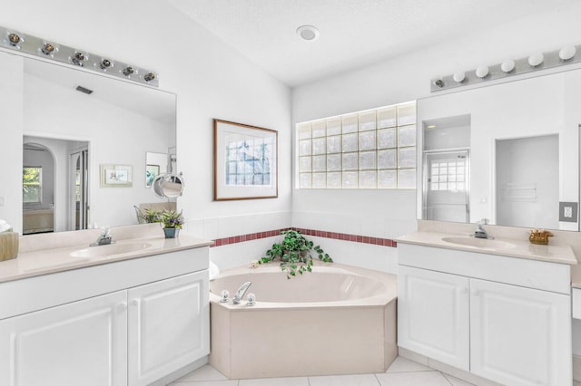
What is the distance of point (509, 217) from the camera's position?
2188 millimetres

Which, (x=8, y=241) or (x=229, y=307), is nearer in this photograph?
(x=8, y=241)

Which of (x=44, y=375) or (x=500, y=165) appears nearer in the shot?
(x=44, y=375)

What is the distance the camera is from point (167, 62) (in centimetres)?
244

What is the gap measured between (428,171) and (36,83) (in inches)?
111

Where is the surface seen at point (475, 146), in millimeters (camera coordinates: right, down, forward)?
(1393, -352, 2318)

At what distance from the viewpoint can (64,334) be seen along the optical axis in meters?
1.50

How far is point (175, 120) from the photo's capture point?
249 centimetres

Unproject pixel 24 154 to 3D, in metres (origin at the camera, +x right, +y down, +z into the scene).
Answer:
(-1.56, -0.23, 1.80)

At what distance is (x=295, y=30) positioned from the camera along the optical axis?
2521 millimetres

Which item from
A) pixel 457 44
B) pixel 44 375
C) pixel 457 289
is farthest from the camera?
pixel 457 44

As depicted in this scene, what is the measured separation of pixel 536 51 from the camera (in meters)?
2.10

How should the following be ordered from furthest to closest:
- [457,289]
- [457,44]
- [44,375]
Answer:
[457,44]
[457,289]
[44,375]

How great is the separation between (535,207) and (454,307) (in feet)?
2.99

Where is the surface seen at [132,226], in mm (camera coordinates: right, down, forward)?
(-1165, 244, 2262)

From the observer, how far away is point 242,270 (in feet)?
9.35

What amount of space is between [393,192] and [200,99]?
1893 mm

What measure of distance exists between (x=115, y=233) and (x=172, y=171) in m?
0.62

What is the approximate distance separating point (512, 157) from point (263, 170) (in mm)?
2124

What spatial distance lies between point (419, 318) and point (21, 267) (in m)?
2.29

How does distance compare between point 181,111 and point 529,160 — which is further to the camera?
point 181,111

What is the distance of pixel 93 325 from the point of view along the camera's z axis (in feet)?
5.23

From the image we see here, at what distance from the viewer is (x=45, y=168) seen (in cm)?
187
